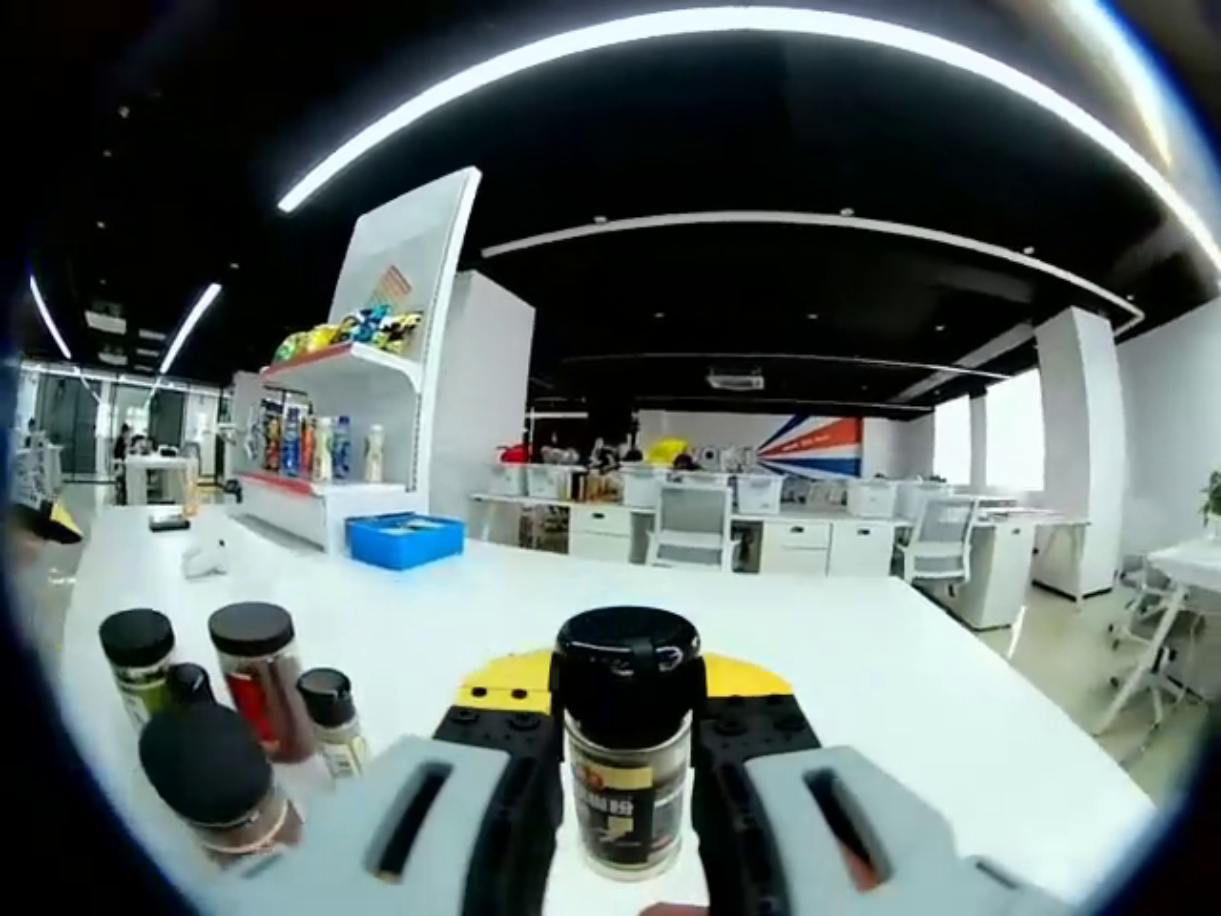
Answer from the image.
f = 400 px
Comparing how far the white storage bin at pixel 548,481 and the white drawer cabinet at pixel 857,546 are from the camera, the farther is the white storage bin.
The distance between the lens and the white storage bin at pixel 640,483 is 93.7 in.
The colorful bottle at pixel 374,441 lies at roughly 40.7 in from the camera.
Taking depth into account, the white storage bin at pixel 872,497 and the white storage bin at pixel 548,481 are 81.6 in apart.
